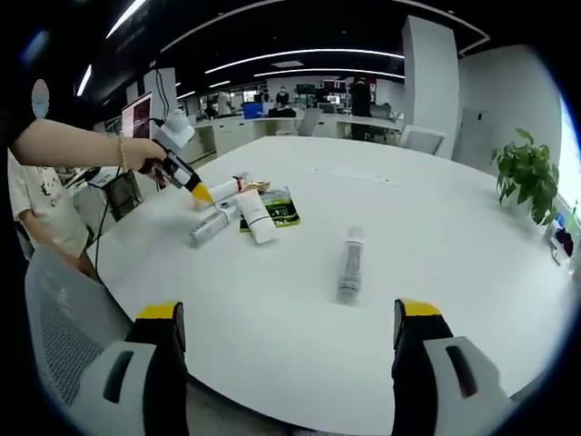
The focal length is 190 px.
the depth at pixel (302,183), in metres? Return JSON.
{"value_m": 0.523}
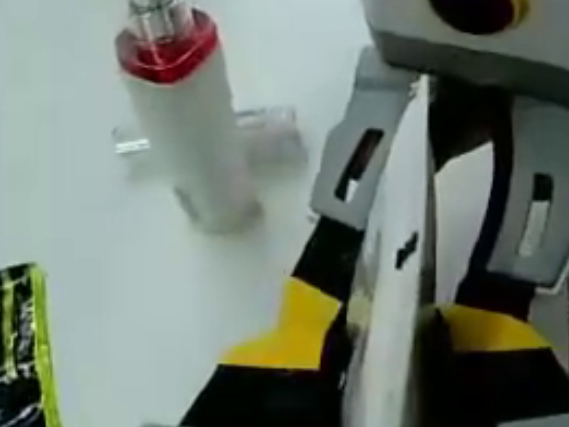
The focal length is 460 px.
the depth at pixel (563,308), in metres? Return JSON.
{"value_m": 0.226}
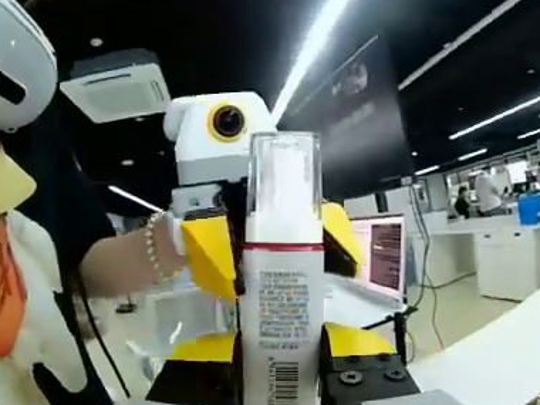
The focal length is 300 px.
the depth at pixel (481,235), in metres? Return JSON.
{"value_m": 2.453}
